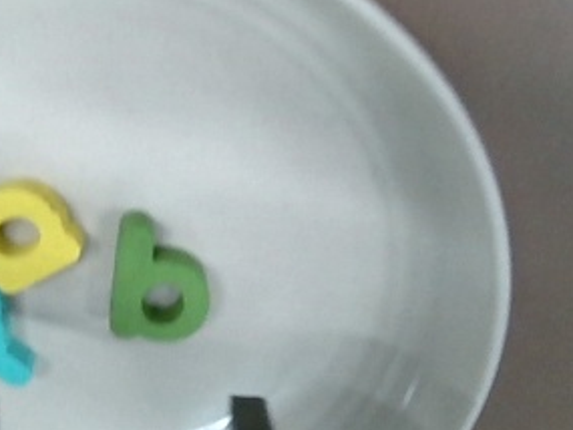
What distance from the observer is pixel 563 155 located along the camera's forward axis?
20.2cm

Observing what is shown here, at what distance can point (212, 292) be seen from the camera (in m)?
0.203

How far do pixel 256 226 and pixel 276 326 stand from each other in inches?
1.20

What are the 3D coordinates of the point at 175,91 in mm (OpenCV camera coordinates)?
(-26, -28, 176)

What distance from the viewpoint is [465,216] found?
18.1 cm

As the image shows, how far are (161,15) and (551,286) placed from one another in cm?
12.6

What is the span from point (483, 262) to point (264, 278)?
0.053m

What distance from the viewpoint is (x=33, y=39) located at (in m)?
0.165

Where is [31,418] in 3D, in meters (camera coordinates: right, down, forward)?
(-0.071, 0.057, 0.214)

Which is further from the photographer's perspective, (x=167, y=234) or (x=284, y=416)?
(x=284, y=416)

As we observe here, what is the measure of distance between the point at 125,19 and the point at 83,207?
0.049 m

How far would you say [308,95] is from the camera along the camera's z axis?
17.8 cm

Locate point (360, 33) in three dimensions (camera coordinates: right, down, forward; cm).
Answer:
(1.5, -3.7, 15.8)

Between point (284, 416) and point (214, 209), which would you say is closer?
point (214, 209)

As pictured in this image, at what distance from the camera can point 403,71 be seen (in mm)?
162

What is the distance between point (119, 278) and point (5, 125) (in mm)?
46

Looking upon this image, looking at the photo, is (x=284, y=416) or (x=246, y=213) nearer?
(x=246, y=213)

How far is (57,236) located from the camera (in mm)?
181

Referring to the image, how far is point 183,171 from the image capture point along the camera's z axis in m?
0.186

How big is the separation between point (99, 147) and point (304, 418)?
9.5 cm

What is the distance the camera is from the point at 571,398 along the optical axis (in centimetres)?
23.8
